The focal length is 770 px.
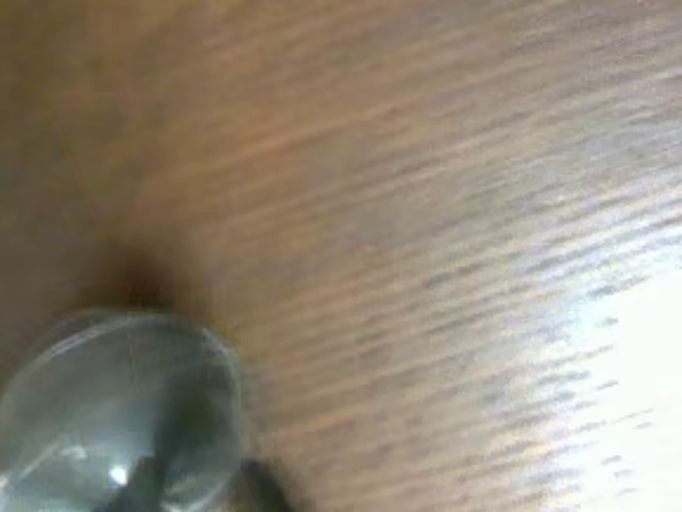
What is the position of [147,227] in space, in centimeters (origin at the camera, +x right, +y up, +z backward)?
(-2.3, 0.3, -8.7)

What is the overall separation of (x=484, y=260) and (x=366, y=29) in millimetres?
30

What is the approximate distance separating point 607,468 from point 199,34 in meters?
0.075

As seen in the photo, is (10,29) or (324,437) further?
(324,437)

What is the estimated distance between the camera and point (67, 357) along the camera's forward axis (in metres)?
0.090

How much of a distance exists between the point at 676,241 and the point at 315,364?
0.044 meters

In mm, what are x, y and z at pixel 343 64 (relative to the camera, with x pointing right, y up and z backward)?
(0, 21, -83)

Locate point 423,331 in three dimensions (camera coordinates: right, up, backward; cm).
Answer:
(0.9, -0.9, -9.6)

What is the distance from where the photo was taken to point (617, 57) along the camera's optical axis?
3.43 inches

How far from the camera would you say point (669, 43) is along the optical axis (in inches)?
3.44

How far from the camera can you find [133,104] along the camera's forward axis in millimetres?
82

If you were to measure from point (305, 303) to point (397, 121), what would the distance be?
24 mm

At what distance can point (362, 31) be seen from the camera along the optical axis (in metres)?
0.082

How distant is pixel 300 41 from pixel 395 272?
0.096 feet

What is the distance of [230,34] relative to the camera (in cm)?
8.1

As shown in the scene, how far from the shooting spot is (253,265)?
0.090 meters

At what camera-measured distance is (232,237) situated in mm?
89

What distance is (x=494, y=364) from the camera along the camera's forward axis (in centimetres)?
9.9
